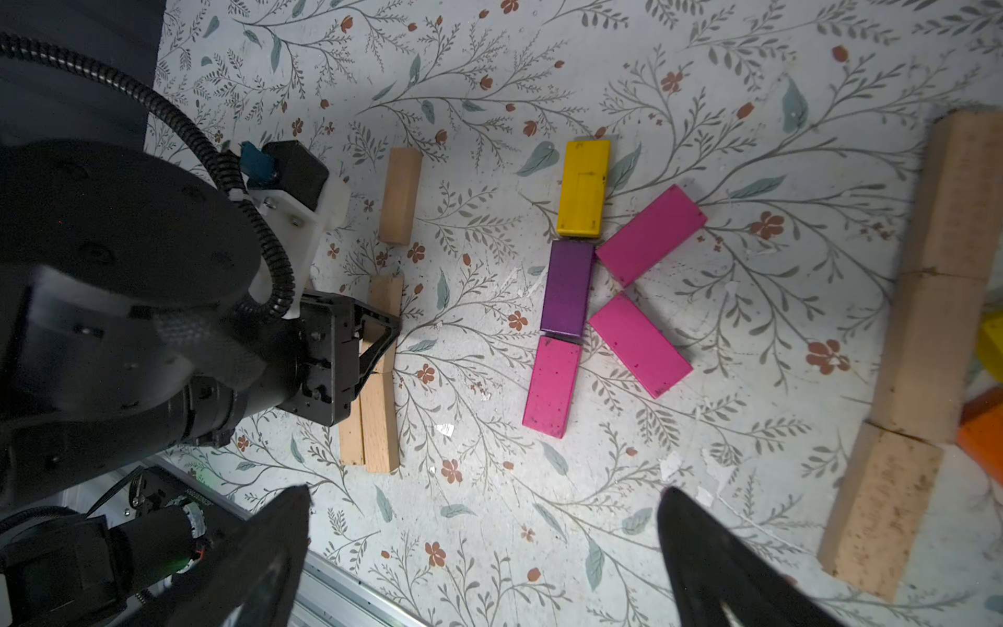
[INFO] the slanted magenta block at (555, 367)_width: 29 mm
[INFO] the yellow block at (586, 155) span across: 29 mm
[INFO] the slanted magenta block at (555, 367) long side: 60 mm
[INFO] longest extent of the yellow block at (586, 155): 61 mm
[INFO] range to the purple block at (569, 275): 239 mm
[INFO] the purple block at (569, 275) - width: 28 mm
